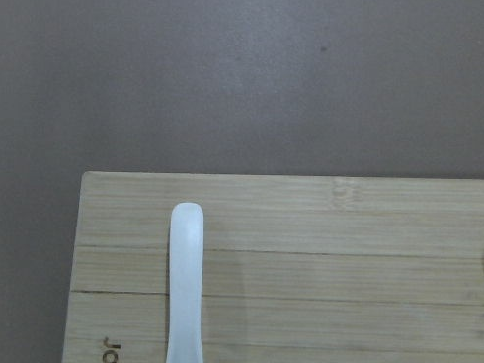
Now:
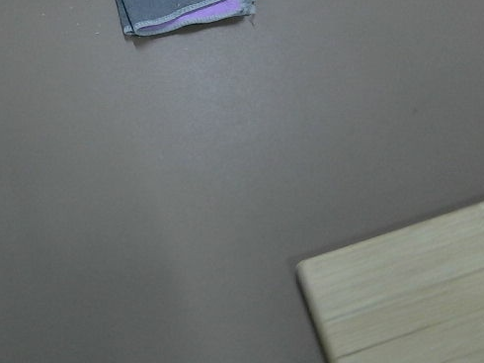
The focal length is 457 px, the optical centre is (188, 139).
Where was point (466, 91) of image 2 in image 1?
[403, 45]
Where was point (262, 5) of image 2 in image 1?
out of view
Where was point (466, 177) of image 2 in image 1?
[348, 145]
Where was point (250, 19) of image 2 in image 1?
out of view
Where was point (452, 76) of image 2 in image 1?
[394, 22]
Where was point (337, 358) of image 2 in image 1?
[71, 291]
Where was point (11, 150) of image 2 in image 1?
out of view
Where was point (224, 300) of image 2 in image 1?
out of view
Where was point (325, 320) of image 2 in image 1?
[78, 245]
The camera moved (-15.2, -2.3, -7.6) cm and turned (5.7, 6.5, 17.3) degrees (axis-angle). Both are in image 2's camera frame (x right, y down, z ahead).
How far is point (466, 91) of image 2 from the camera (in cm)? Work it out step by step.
In image 1: (403, 45)
Lens distortion: small
Without the rotation = (403, 45) rotated by (-5.7, -6.5, -17.3) degrees = (311, 46)
Disparity in x = 311 - 466 = -155 px
Pixels from centre = 311 - 188 = 123 px
Depth = (focal length * move right - pixels from centre * move ahead) / disparity = (457 * (-15.2) - 123 * (-7.6)) / (-155) = (-6946.4 - (-934.8)) / (-155) = -6011.6 / (-155) = 38.8 cm
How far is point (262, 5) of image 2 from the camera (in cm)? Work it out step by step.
In image 1: out of view, so can't triangulate
Depth: about 42.9 cm
